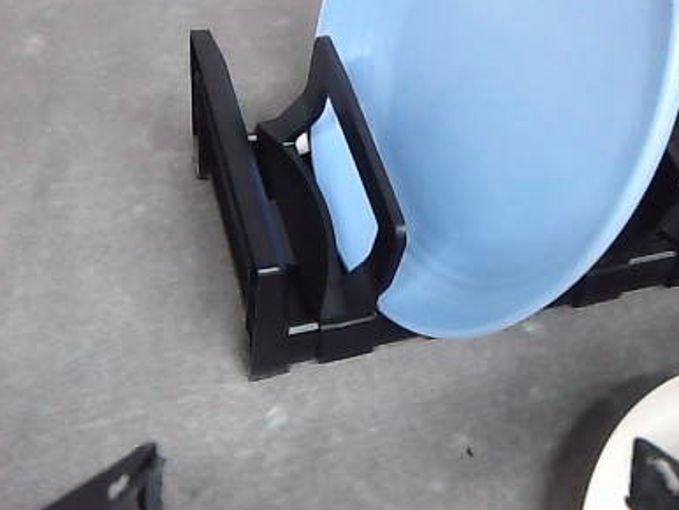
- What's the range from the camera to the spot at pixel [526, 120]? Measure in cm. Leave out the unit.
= 29.2
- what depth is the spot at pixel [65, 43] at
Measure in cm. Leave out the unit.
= 42.7
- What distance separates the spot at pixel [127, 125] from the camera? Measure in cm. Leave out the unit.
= 40.1
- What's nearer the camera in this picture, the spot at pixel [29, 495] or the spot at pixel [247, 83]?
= spot at pixel [29, 495]
